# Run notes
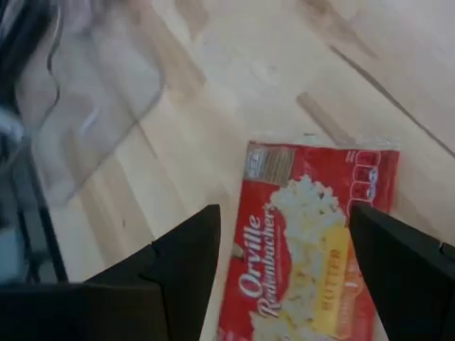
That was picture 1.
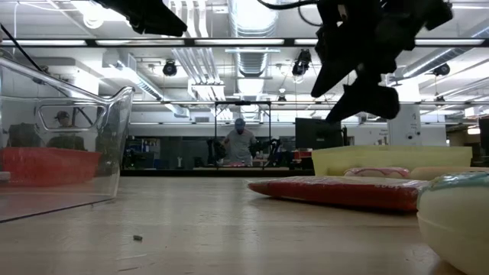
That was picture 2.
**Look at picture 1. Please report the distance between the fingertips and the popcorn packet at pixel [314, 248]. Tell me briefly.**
The separation between the fingertips and the popcorn packet at pixel [314, 248] measures 8.7 centimetres.

